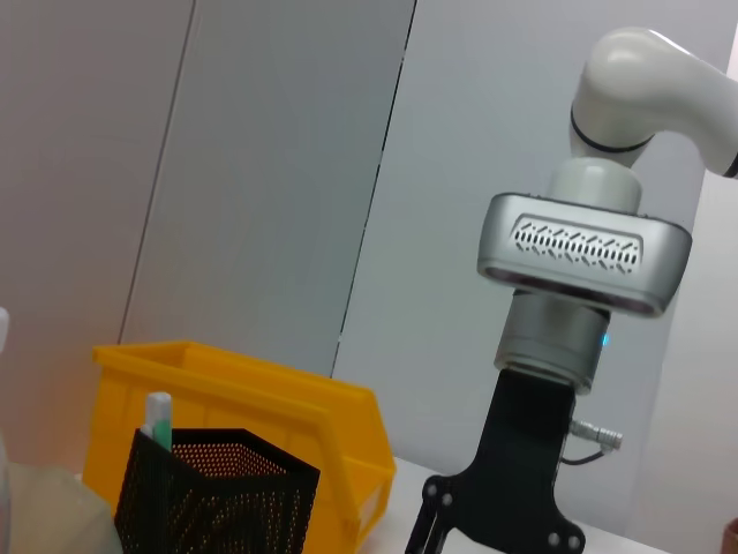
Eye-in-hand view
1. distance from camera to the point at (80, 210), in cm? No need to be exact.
Close to 54 centimeters.
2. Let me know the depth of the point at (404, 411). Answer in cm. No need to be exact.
Roughly 90 centimeters.
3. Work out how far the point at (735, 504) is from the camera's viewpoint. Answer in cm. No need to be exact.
Roughly 223 centimeters from the viewpoint.
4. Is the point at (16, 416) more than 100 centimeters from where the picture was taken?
no
